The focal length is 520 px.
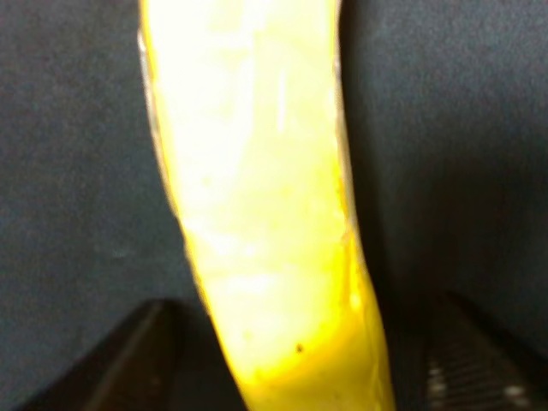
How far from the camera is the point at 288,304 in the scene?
0.09 m

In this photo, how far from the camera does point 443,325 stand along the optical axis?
11.2cm

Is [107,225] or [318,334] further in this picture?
[107,225]

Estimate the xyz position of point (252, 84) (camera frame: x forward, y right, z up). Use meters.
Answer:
(0.088, -0.004, 0.020)

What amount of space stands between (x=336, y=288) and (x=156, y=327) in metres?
0.04

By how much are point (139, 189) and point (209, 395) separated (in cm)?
5.7

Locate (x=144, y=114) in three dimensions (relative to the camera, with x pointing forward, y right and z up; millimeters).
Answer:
(116, -29, 20)

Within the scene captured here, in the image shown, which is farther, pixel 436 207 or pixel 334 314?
pixel 436 207

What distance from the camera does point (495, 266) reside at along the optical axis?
131 mm

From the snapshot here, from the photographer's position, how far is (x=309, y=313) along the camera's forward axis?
3.72 inches

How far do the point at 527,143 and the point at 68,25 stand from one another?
106 millimetres

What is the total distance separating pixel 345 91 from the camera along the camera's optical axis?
0.12m

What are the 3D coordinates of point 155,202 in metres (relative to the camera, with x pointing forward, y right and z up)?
(0.122, -0.028, 0.000)

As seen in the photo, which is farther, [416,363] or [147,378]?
[416,363]

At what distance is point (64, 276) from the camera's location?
12.6 cm

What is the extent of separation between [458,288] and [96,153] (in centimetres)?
9.3

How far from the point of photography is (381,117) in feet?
0.39

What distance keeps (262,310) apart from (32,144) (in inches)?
2.56

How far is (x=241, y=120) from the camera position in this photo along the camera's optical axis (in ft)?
0.29

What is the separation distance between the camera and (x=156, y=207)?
0.402 feet
